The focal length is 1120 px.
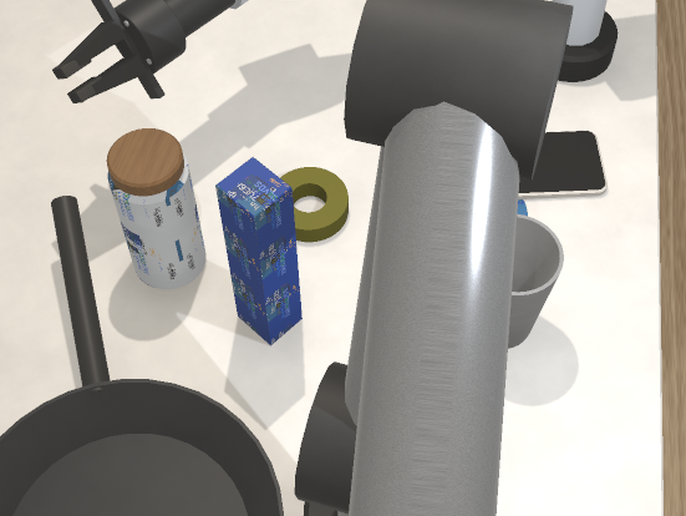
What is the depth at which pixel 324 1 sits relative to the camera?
1159mm

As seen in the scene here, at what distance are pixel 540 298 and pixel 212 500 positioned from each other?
0.29m

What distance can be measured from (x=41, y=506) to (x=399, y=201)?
0.45 meters

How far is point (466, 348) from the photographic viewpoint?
53.0 cm

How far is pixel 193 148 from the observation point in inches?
41.40

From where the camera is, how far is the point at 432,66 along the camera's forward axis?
553mm

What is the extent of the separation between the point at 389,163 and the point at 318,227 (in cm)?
41.0

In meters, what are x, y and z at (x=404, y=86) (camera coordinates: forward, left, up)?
(0.559, -0.030, 0.085)

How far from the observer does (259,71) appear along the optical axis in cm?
110.5

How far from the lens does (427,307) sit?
0.53m

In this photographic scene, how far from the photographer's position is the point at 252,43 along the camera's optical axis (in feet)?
3.70

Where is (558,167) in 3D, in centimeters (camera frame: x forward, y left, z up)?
(102.4, -19.6, 8.2)

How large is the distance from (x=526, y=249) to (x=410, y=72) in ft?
1.23

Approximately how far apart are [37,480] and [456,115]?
490 millimetres

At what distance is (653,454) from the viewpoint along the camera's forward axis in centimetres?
87.6

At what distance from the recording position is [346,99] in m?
0.57

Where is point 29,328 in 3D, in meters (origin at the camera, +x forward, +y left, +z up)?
(0.945, 0.265, -0.059)

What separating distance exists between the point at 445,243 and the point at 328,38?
2.071 ft
